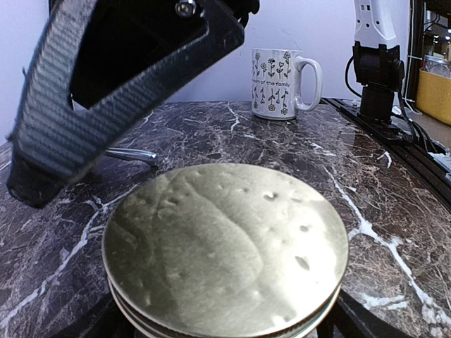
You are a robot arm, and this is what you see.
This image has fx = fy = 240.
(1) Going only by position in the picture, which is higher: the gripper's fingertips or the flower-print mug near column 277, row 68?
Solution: In the picture, the flower-print mug near column 277, row 68 appears higher than the gripper's fingertips.
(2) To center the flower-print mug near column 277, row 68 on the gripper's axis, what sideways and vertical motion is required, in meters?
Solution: It's 0.087 meters right and 0.091 meters up.
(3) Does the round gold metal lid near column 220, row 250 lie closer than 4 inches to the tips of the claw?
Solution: yes
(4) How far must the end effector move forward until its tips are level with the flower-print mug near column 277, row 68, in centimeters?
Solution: About 32.0 centimeters.
